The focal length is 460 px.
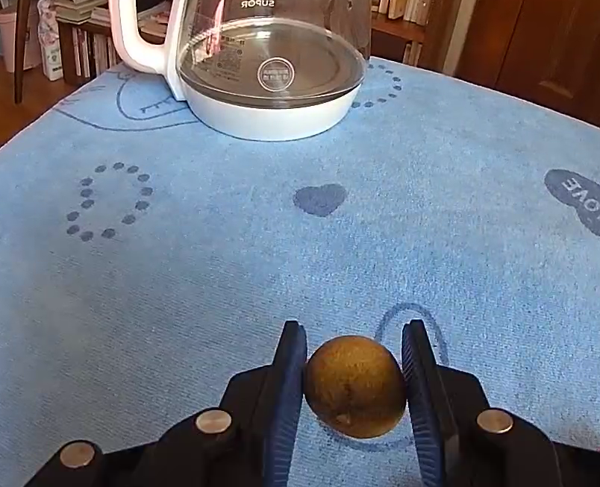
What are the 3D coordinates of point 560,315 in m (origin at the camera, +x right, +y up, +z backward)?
(0.149, -0.044, -0.233)

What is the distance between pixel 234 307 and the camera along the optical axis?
22.3cm

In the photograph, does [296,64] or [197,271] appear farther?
[296,64]

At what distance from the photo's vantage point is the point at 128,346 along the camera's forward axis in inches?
7.92

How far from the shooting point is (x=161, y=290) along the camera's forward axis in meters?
0.224

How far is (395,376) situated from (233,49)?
0.811ft

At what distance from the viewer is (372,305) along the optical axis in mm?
232

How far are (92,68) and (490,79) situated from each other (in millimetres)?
1619

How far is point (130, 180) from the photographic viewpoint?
0.274 m

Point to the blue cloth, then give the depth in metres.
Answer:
[209,247], 0.247 metres

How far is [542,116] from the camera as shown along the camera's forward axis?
39.8 cm

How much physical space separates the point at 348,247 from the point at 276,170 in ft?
0.255

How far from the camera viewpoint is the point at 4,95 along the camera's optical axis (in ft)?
5.825

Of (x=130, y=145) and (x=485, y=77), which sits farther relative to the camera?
(x=485, y=77)

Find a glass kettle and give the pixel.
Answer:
[269, 1]

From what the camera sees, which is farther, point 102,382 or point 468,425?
point 102,382

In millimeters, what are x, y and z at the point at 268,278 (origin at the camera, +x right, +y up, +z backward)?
(-17, -18, -238)

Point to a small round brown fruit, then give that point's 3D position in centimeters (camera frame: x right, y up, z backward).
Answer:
(354, 387), at (1.3, -3.5, -10.8)

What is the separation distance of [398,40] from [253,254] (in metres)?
1.086

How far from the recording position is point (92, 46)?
5.641 feet
